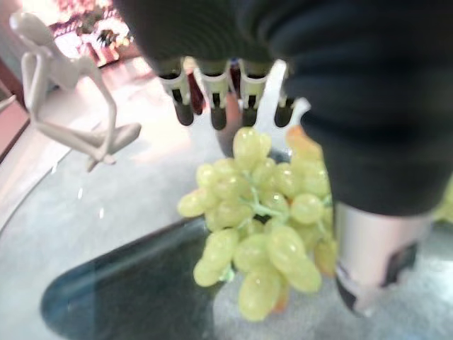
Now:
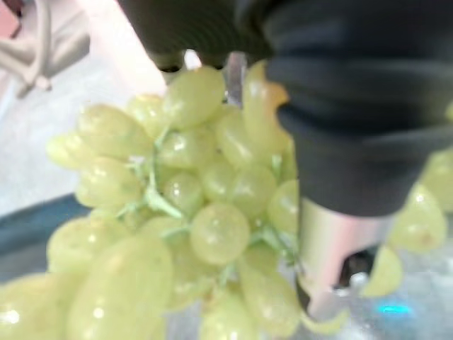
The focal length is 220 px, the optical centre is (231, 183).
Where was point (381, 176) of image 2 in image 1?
on the gripper
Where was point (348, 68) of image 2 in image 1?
on the gripper
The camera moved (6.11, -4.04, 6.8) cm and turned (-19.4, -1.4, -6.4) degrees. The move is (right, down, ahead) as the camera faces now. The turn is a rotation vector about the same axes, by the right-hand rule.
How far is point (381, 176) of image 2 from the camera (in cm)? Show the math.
Match in image 1: it moves with the camera, so can't triangulate
Depth ~ 5.0 cm
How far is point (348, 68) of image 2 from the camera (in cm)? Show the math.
Match in image 1: it moves with the camera, so can't triangulate
Depth ~ 3.6 cm
